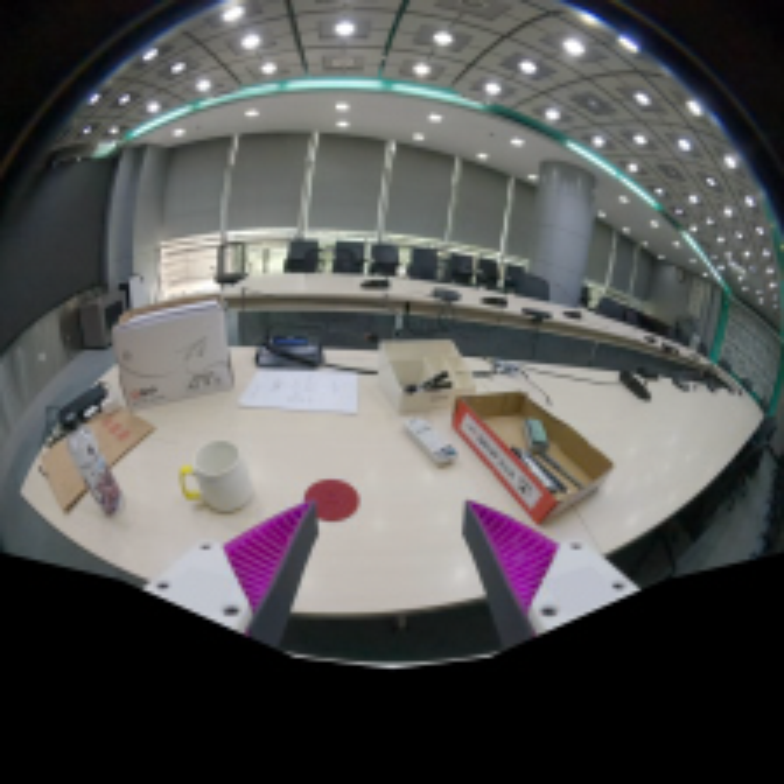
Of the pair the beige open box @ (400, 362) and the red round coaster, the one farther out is the beige open box.
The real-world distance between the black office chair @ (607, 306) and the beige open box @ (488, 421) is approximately three thousand nine hundred ninety-nine millimetres.
